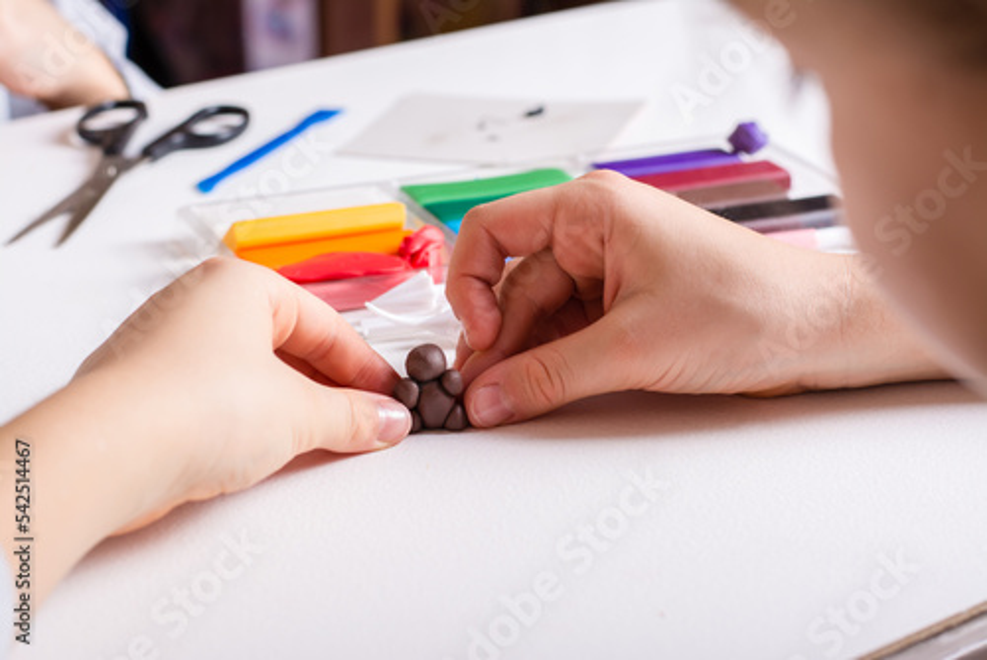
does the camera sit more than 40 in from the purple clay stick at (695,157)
no
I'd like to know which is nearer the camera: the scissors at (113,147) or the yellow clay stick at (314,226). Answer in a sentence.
The yellow clay stick is nearer the lens.
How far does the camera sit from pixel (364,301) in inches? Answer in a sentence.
Its depth is about 26.0 in.
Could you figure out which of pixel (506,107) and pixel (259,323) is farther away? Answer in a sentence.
My answer is pixel (506,107).
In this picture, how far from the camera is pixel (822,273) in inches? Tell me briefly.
About 23.7 in.
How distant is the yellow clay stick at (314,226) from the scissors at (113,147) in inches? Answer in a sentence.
It comes to 6.4 in.
